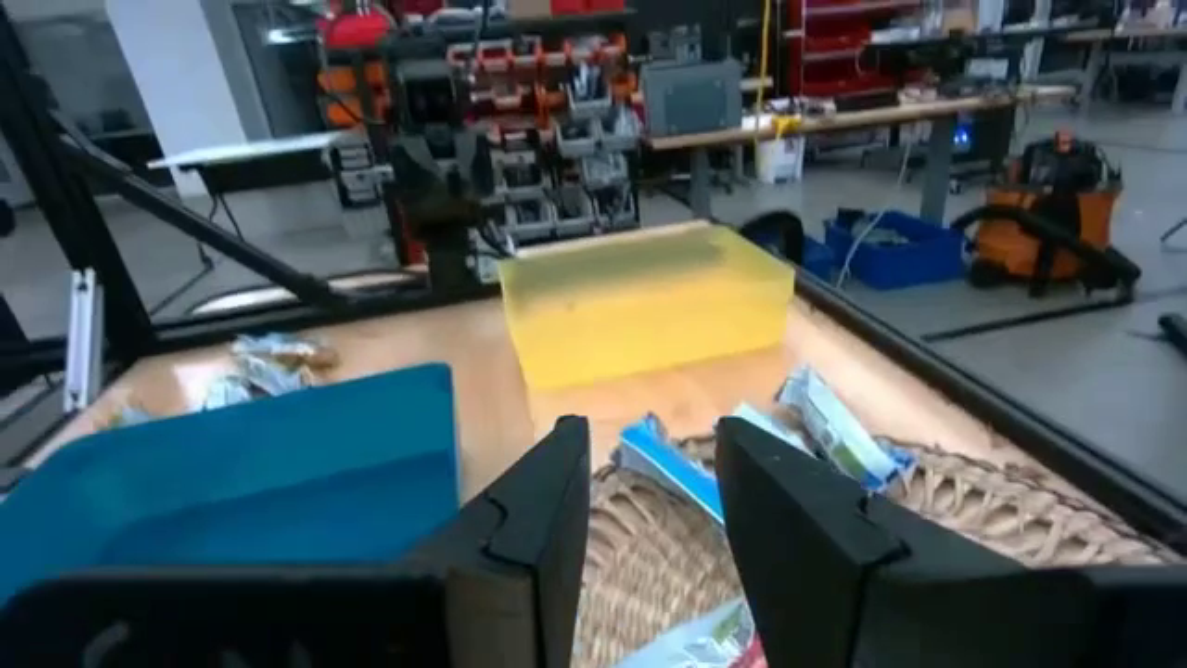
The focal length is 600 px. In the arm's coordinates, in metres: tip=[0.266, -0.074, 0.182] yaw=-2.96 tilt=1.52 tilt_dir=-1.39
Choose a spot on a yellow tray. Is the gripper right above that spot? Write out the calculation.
Yellow tray: at (711, 297)
Spot straight below the gripper: below the picture
Error right in the picture ≈ 0.073 m
Error up in the picture ≈ 0.382 m
Picture right, in the arm's axes = (cos(yaw), sin(yaw)) = (cos(-2.96), sin(-2.96)) = (-0.984, -0.181)
Picture up, in the arm's axes = (-sin(yaw), cos(yaw)) = (0.181, -0.984)
Move = error right × picture right + error up × picture up = 0.073 × (-0.984, -0.181) + 0.382 × (0.181, -0.984) = (-0.003, -0.389) m
Target = tip + move = (0.266, -0.074) + (-0.003, -0.389) = (0.263, -0.463) m
Distance to move = √((-0.003)² + (-0.389)²) = 0.389 m
Lined up (within 0.02 m)? 0.389 ≥ 0.02, so no
